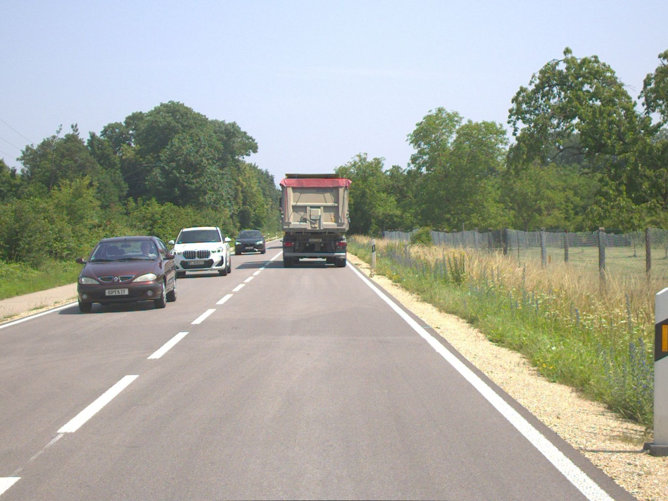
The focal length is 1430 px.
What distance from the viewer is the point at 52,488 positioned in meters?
8.43

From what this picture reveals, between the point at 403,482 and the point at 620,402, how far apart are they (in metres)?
4.88

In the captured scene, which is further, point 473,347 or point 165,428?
point 473,347

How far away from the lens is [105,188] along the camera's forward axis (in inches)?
2333

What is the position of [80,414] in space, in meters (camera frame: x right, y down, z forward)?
(-2.08, 1.33, 11.71)

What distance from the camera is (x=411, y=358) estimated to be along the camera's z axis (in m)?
16.6

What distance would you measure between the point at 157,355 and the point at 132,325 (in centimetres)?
579

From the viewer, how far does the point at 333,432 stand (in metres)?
10.7

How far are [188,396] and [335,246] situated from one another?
41.6 m

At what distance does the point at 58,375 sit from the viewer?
15083 mm

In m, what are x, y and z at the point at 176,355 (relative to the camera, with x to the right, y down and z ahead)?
(-1.87, 1.24, 17.02)

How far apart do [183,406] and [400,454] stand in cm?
306

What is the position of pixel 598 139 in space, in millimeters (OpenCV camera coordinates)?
(7774, -3258, 42157)

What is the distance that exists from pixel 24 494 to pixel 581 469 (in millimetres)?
3428

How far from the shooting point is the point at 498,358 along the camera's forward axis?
56.5 ft

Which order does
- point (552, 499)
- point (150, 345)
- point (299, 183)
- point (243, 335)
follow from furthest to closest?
point (299, 183)
point (243, 335)
point (150, 345)
point (552, 499)

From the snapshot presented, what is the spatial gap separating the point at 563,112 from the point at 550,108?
0.61 metres

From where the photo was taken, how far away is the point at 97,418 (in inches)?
451

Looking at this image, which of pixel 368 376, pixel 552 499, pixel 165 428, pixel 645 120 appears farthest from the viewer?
pixel 645 120

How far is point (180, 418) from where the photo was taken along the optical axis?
1149cm

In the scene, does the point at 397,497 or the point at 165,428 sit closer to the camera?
the point at 397,497

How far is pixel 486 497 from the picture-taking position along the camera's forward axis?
26.6 feet
